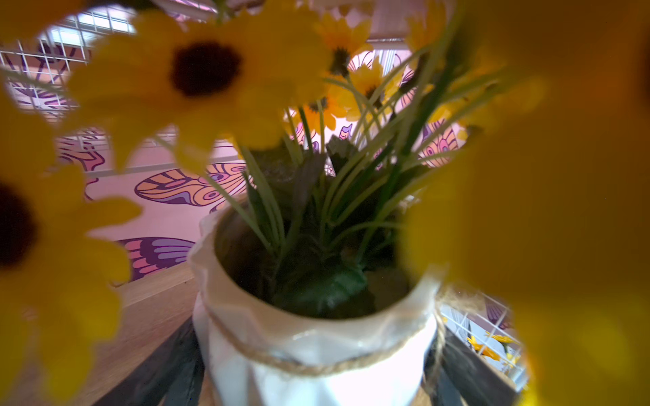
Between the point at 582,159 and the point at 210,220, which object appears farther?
the point at 210,220

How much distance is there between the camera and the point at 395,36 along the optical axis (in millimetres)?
109

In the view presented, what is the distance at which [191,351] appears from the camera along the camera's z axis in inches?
3.13

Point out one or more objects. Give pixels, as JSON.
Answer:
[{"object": "middle-tier sunflower pot", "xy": [317, 337]}]

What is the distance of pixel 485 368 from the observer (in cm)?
6.7

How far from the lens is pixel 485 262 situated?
45mm

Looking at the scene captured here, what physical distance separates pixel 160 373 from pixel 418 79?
0.354 feet

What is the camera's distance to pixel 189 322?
0.085 m

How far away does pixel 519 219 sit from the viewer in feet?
0.134

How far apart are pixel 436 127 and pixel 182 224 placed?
38.5 centimetres

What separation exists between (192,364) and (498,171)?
10.6cm

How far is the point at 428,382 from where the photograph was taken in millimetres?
76

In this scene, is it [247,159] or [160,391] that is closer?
[160,391]

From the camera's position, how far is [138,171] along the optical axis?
0.310 metres

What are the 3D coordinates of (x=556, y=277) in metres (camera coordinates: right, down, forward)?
(0.038, 0.012, 0.036)

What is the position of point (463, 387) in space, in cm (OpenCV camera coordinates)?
(4.7, 5.6, 7.2)

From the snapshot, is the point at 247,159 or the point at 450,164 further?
the point at 247,159

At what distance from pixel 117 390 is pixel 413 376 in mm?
82
